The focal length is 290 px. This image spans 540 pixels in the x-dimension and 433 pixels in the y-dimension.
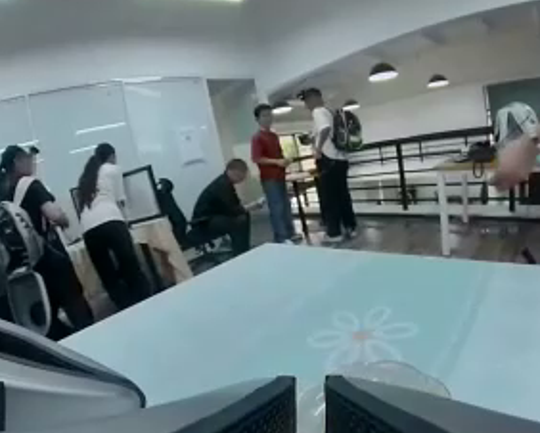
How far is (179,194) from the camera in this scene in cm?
348.0

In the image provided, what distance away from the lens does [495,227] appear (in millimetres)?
2123

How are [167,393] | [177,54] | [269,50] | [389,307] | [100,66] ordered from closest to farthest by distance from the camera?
1. [167,393]
2. [389,307]
3. [100,66]
4. [177,54]
5. [269,50]

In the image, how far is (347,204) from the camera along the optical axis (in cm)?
287.3

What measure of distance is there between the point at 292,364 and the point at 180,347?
212 mm

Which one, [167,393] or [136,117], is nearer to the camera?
[167,393]

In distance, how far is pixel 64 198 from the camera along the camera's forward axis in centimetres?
277.9

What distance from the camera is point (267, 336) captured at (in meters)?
0.440

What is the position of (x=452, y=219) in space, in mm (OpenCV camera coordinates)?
(1863, 15, 2599)

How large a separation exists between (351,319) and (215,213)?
8.868 ft

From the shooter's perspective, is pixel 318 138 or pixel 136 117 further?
pixel 136 117

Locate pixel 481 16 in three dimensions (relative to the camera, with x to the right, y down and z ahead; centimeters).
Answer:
(191.1, -196.0, 199.6)

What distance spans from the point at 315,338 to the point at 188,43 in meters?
3.984

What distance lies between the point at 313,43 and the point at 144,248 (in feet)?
10.005

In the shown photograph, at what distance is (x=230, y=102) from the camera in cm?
414.5

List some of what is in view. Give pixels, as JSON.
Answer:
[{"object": "plate", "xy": [389, 376]}]

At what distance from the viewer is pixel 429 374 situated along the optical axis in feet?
0.881

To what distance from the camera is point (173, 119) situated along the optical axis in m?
3.406
